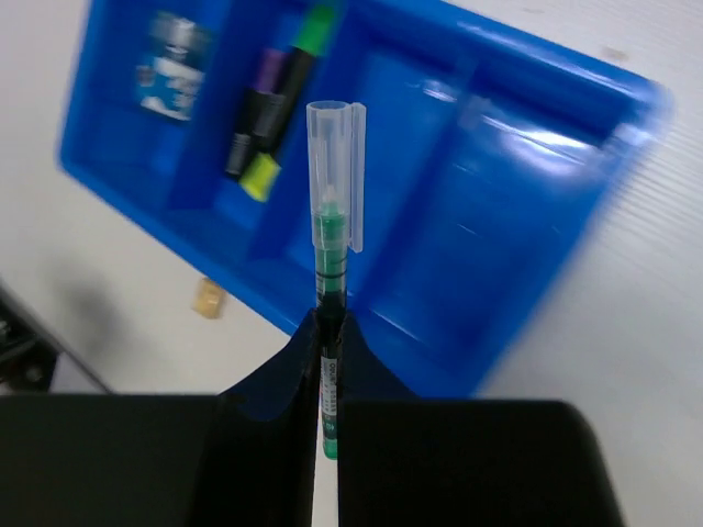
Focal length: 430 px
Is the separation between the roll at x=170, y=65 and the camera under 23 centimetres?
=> no
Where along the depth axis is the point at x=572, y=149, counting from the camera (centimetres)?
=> The camera is 25.8 centimetres from the point at x=572, y=149.
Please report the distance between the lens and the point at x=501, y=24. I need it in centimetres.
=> The point at x=501, y=24 sits about 19.4 centimetres away.
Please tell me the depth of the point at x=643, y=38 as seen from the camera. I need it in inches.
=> 9.4 inches or so.
